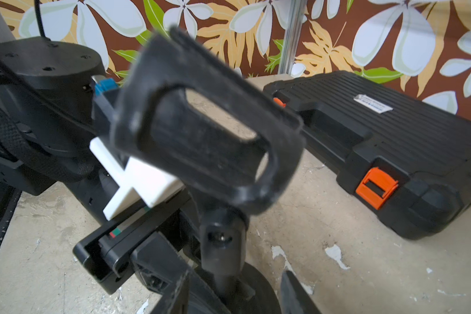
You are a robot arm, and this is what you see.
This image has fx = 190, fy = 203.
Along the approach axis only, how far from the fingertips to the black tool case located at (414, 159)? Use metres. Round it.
Approximately 0.18 metres.
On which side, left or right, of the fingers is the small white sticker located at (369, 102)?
Right.
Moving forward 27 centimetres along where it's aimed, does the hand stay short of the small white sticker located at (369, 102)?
Yep.
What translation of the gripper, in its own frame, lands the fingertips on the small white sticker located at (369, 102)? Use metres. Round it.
Right: 0.27 metres; up: 0.03 metres; forward: 0.34 metres.
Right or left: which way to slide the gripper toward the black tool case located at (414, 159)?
Right.
